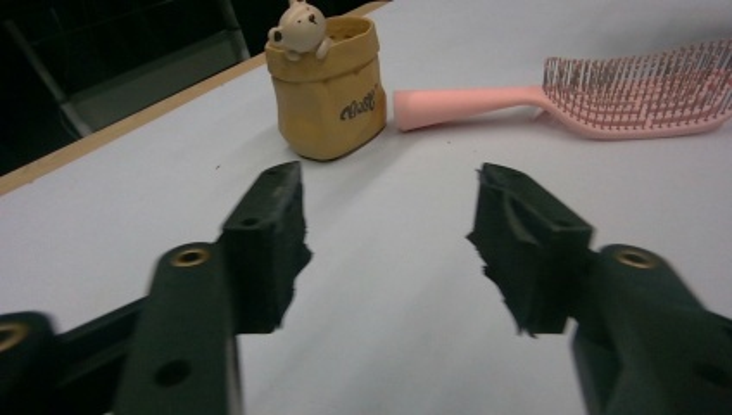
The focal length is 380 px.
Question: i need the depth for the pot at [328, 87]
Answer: ~240 mm.

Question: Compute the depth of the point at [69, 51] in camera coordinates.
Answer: ~1365 mm.

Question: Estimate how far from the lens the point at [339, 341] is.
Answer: ~165 mm.

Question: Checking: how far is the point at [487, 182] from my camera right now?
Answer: ~100 mm.

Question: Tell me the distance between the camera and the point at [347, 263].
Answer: ~198 mm.

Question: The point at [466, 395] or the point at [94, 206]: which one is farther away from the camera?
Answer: The point at [94, 206].

